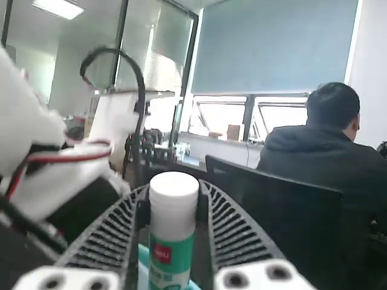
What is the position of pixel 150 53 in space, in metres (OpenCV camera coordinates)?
(-0.495, -1.108, 3.415)

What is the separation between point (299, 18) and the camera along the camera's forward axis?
262.2 centimetres

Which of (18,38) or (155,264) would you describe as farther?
(18,38)

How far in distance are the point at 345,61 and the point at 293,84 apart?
0.447 metres

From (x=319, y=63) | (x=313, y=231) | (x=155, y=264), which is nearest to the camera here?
(x=155, y=264)

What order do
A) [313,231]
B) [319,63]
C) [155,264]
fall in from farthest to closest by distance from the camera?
1. [319,63]
2. [313,231]
3. [155,264]

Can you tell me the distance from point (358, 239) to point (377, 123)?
66.85 inches

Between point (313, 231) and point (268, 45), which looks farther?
point (268, 45)

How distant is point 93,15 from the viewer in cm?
302.2

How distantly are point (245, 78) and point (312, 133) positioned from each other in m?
2.194

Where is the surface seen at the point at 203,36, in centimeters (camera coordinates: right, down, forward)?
(17.1, -134.4, 348.4)

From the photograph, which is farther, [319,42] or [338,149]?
[319,42]

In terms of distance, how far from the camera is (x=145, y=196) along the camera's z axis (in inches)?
4.77

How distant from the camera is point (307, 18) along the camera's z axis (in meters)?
2.563

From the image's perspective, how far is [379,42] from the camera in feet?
7.005

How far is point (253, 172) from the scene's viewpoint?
0.752 metres

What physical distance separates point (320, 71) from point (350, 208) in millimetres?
1994

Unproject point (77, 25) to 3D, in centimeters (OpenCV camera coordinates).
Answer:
(-120.9, -125.8, 294.8)

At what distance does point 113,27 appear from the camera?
10.319 ft

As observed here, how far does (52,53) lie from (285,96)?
2.398 m

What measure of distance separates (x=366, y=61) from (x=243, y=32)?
4.336ft

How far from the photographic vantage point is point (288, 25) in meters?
2.691

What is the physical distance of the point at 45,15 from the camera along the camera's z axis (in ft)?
9.163
